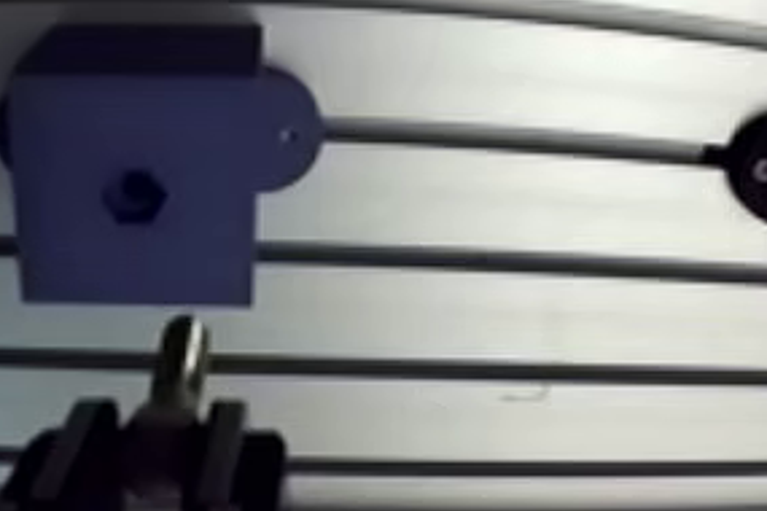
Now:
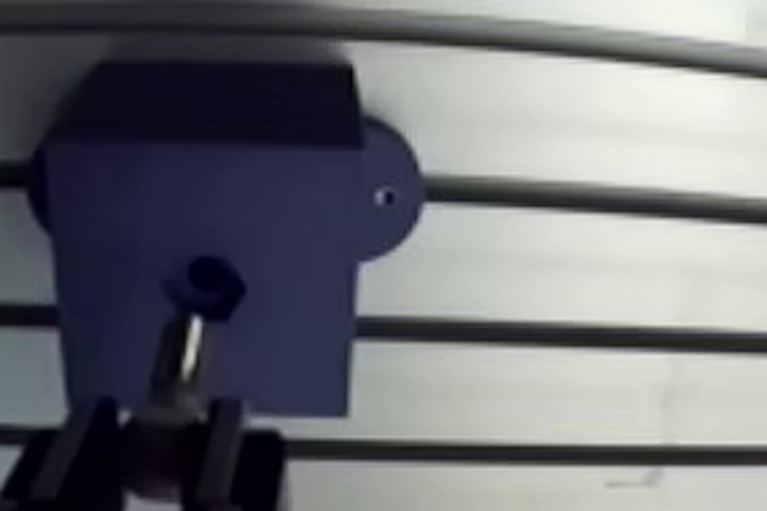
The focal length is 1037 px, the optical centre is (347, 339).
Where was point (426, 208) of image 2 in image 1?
[325, 145]
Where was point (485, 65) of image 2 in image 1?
[374, 24]
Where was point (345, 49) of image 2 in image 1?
[255, 11]
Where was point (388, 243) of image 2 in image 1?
[293, 175]
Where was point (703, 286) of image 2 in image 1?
[576, 215]
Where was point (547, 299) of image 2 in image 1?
[436, 226]
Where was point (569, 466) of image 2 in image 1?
[466, 381]
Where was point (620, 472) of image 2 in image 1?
[513, 387]
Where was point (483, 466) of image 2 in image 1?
[388, 380]
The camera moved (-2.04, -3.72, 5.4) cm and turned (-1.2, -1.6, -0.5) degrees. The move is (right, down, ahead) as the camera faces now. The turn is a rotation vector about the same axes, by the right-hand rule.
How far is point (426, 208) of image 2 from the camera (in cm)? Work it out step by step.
In image 1: (325, 145)
Lens distortion: small
With the camera's turn undone = (325, 145) rotated by (1.2, 1.6, 0.5) degrees = (356, 122)
Parallax in y = 122 - 208 = -86 px
Pixels from centre = 122 - 339 = -217 px
Depth = (focal length × move down - pixels from centre × move ahead) / parallax = (1037 × (-3.72) - (-217) × 5.4) / (-86) = (-3857.64 - (-1171.8)) / (-86) = -2685.84 / (-86) = 31.2 cm
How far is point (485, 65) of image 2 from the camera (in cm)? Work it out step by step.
In image 1: (374, 24)
Lens distortion: too large to triangulate
Estimated depth ≈ 29.3 cm
